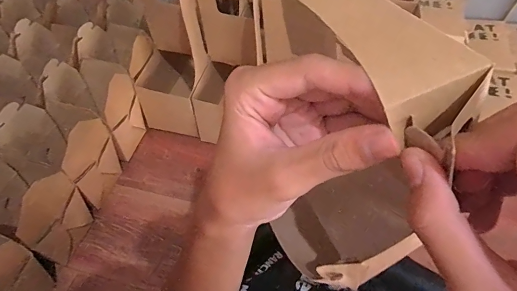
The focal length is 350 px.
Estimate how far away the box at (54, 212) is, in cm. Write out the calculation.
Opposite edges: (68, 176), (26, 244)
True size: about 9.5 cm
Apparent size = sqrt((68 - 26)^2 + (244 - 176)^2) = 80 px
Distance from the camera = focal length * true size / apparent size = 350 * 9.5 / 80 = 41.6 cm
